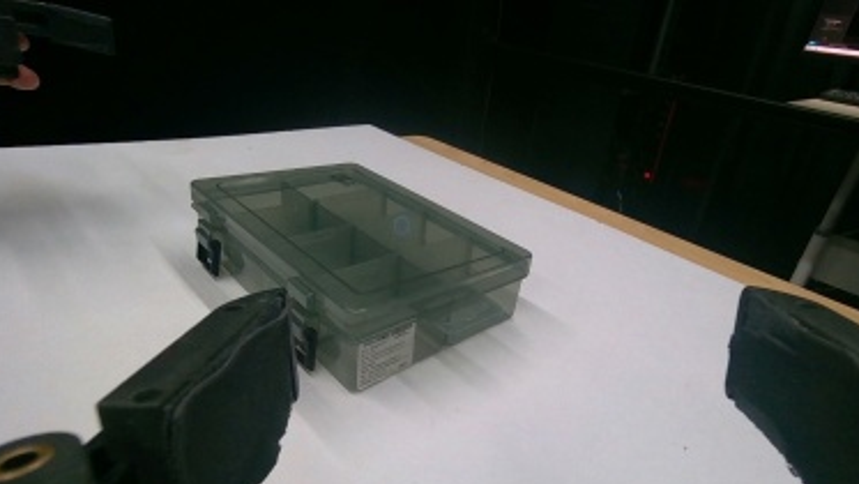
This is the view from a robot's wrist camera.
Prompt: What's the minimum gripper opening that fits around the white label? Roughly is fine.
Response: 3 cm

